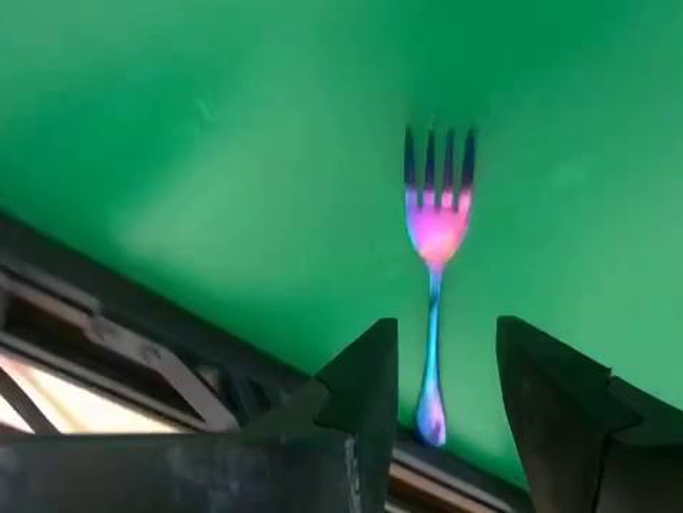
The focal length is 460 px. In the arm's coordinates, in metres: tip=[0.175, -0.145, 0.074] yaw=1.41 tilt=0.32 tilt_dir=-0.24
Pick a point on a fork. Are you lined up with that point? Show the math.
Fork: pixel (436, 208)
Spot straight below the gripper: (436, 161)
Offset right in the picture: about 0.001 m
Offset up in the picture: about -0.020 m
Picture right, in the arm's axes = (cos(yaw), sin(yaw)) = (cos(1.41), sin(1.41)) = (0.160, 0.987)
Picture up, in the arm's axes = (-sin(yaw), cos(yaw)) = (-0.987, 0.160)
Move = offset right * picture right + offset up * picture up = 0.001 * (0.160, 0.987) + (-0.020) * (-0.987, 0.160) = (0.020, -0.002) m
New position = tip + move = (0.175, -0.145) + (0.020, -0.002) = (0.195, -0.147) m
Distance to move = sqrt(0.020^2 + (-0.002)^2) = 0.02010 m
Lined up (within 0.02 m)? 0.02010 >= 0.02, so no
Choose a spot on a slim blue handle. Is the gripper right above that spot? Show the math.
Slim blue handle: pixel (430, 412)
Spot straight below the gripper: (436, 161)
Offset right in the picture: about 0.003 m
Offset up in the picture: about -0.164 m
Picture right, in the arm's axes = (cos(yaw), sin(yaw)) = (cos(1.41), sin(1.41)) = (0.160, 0.987)
Picture up, in the arm's axes = (-sin(yaw), cos(yaw)) = (-0.987, 0.160)
Move = offset right * picture right + offset up * picture up = 0.003 * (0.160, 0.987) + (-0.164) * (-0.987, 0.160) = (0.162, -0.023) m
New position = tip + move = (0.175, -0.145) + (0.162, -0.023) = (0.337, -0.168) m
Distance to move = sqrt(0.162^2 + (-0.023)^2) = 0.164 m
Lined up (within 0.02 m)? 0.164 >= 0.02, so no
